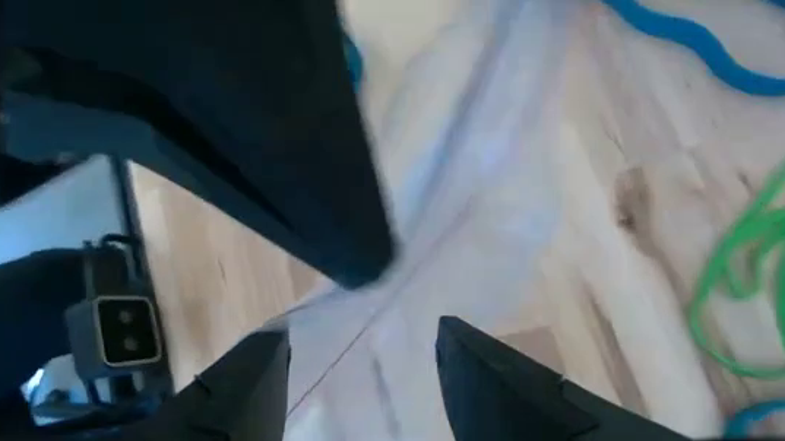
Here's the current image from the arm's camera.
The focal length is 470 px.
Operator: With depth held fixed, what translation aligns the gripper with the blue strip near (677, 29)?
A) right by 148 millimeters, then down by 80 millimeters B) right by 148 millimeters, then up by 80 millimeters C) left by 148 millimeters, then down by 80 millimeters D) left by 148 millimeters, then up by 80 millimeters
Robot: B
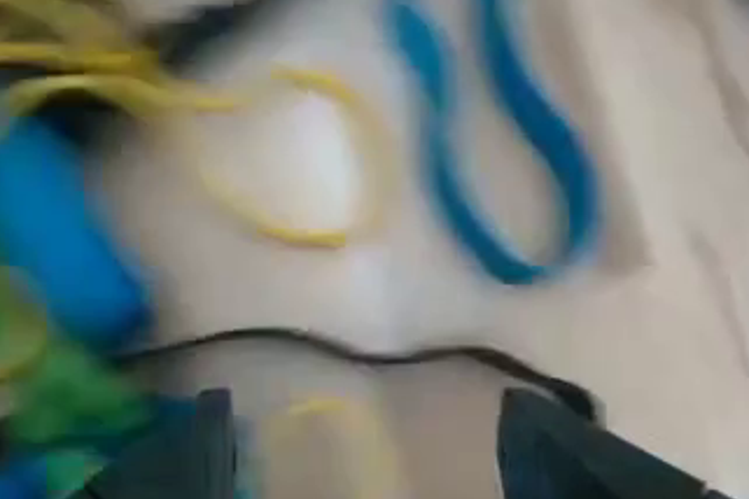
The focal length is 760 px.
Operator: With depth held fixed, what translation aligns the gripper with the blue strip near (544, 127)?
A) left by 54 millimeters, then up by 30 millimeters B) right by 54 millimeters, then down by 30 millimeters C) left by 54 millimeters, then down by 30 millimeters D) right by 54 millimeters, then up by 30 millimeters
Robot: D
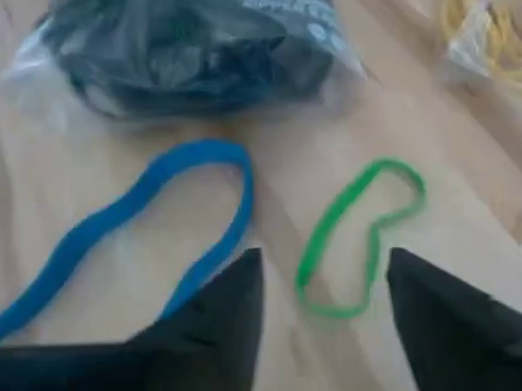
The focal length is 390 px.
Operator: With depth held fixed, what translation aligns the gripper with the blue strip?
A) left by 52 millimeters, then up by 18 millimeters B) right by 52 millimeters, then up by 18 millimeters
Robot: A
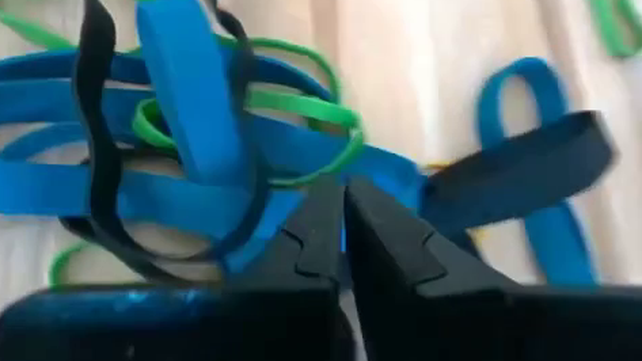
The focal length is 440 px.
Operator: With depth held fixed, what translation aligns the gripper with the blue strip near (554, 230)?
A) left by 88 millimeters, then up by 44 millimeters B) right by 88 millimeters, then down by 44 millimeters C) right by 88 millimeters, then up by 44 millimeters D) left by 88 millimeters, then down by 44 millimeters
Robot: B
